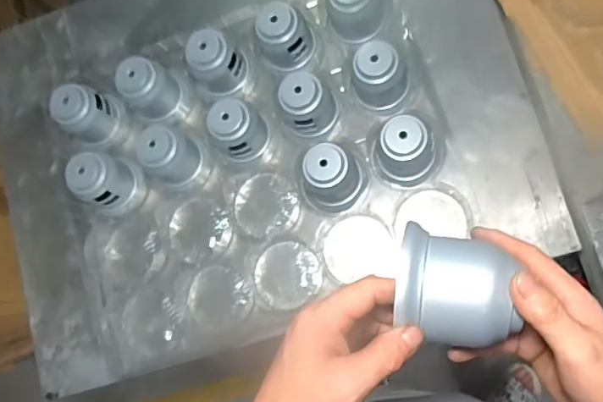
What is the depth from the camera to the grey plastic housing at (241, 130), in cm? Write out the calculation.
Edge pixels: (238, 99), (238, 162)
True size parallel to the image plane: about 8.9 cm
Size in the image = 162 - 99 = 63 px
Focal length: about 510 px
Depth = focal length * true size / size in the image = 510 * 8.9 / 63 = 72.0 cm
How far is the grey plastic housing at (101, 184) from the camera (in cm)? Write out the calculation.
Edge pixels: (65, 164), (144, 200)
True size parallel to the image plane: about 12.4 cm
Size in the image = sqrt((144 - 65)^2 + (200 - 164)^2) = 87 px
Depth = focal length * true size / size in the image = 510 * 12.4 / 87 = 72.7 cm
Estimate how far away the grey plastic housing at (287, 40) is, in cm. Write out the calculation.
Edge pixels: (283, 1), (283, 70)
True size parallel to the image plane: about 9.7 cm
Size in the image = 70 - 1 = 69 px
Depth = focal length * true size / size in the image = 510 * 9.7 / 69 = 71.7 cm
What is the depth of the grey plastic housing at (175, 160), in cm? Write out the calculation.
Edge pixels: (135, 154), (203, 154)
True size parallel to the image plane: about 9.6 cm
Size in the image = 203 - 135 = 68 px
Depth = focal length * true size / size in the image = 510 * 9.6 / 68 = 72.0 cm
